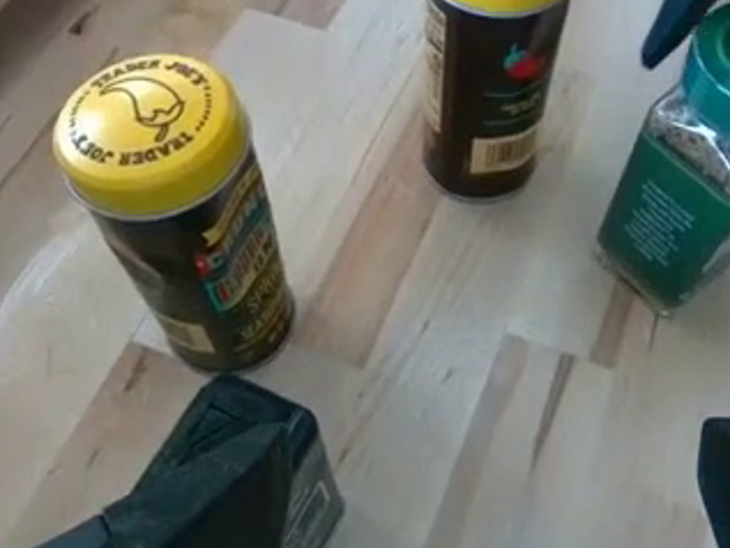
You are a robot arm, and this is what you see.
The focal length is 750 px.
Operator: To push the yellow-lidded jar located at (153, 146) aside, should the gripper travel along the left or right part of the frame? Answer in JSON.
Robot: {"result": "left"}
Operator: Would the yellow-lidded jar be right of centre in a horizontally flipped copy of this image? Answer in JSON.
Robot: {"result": "yes"}
